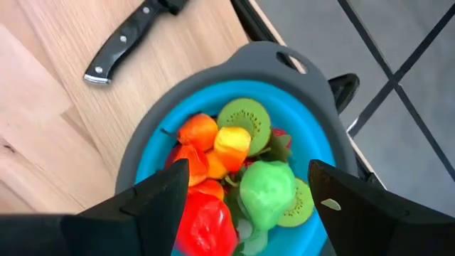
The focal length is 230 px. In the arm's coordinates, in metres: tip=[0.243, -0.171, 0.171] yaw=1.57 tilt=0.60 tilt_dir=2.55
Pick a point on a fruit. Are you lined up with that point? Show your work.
Fruit: pixel (232, 147)
Going straight down, the gripper lands at: (208, 164)
Offset right in the picture: about 0.016 m
Offset up in the picture: about 0.013 m
Picture right, in the arm's axes = (cos(yaw), sin(yaw)) = (cos(1.57), sin(1.57)) = (0.001, 1.000)
Picture up, in the arm's axes = (-sin(yaw), cos(yaw)) = (-1.000, 0.001)
Move = offset right * picture right + offset up * picture up = 0.016 * (0.001, 1.000) + 0.013 * (-1.000, 0.001) = (-0.013, 0.016) m
Target = tip + move = (0.243, -0.171) + (-0.013, 0.016) = (0.230, -0.155) m
Length of the move = sqrt((-0.013)^2 + 0.016^2) = 0.021 m
Lined up (within 0.02 m)? 0.021 >= 0.02, so no
